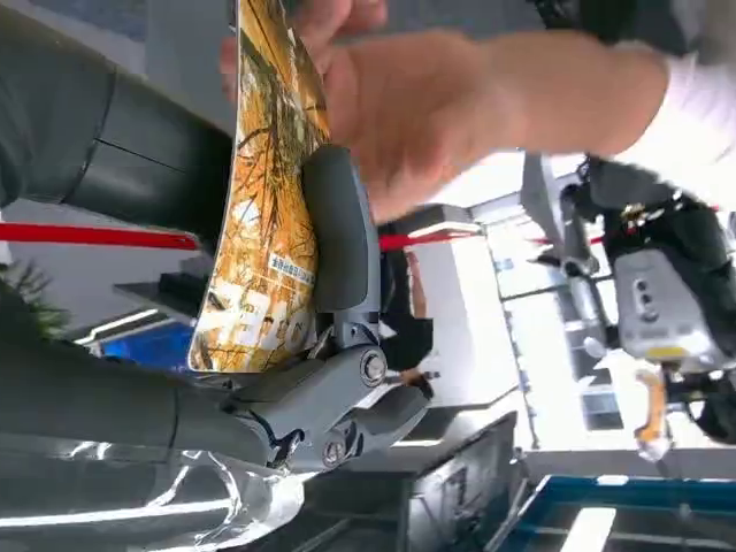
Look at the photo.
estimated depth of pixel (414,223): 5.7 m
pixel (681,312) z-depth: 1.5 m
pixel (97,24) or pixel (184,298) nearer camera: pixel (184,298)
camera range to pixel (459,470): 2.7 m
